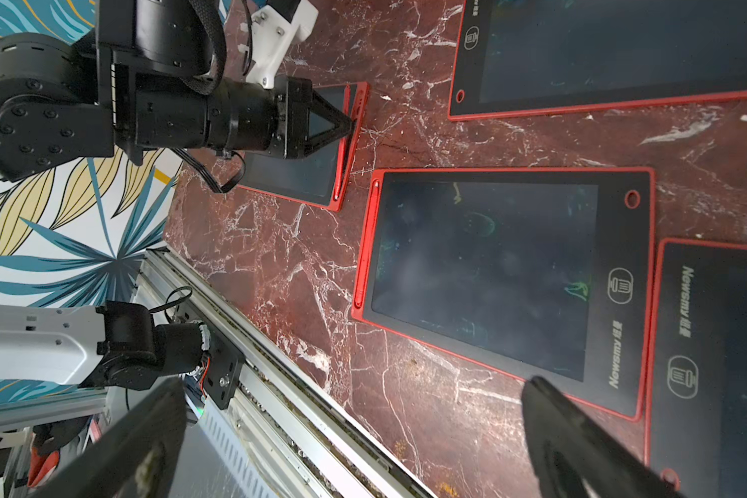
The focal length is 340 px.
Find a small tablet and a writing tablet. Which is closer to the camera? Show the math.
Small tablet: pixel (505, 259), depth ≈ 25.9 cm
Writing tablet: pixel (672, 3), depth ≈ 22.3 cm
Depths: 22.3 < 25.9
Answer: writing tablet
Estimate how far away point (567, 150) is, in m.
0.249
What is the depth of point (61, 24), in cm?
55.5
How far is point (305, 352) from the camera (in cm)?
37.7
